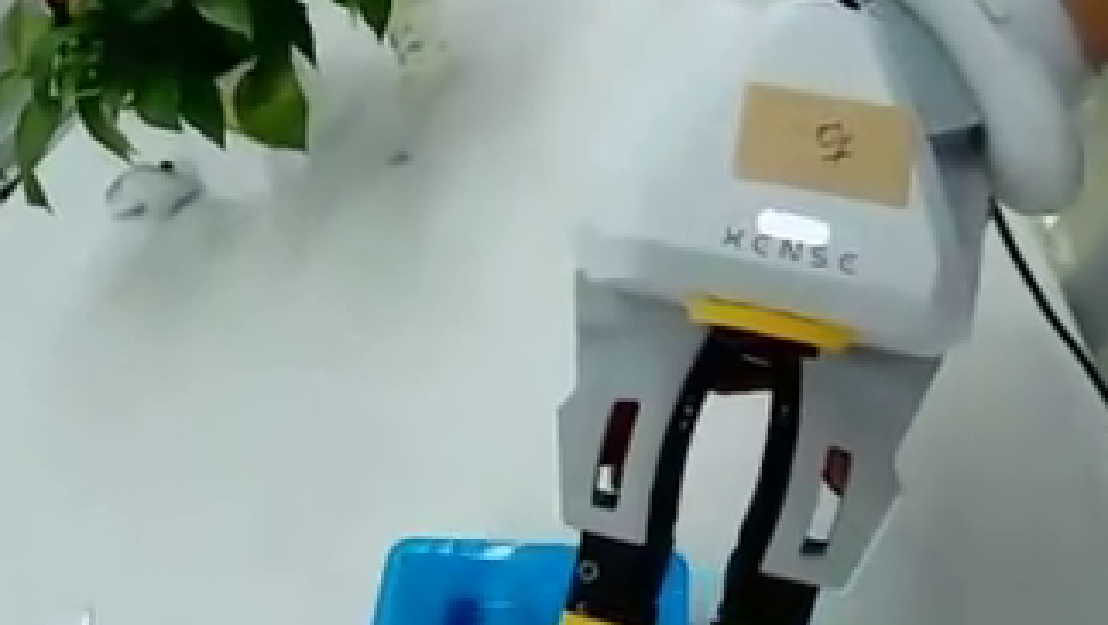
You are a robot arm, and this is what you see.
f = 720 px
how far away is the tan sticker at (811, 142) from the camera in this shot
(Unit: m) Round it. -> 0.10 meters
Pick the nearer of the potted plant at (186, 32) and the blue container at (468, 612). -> the blue container
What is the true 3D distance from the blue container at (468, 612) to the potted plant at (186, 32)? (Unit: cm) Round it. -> 42 centimeters
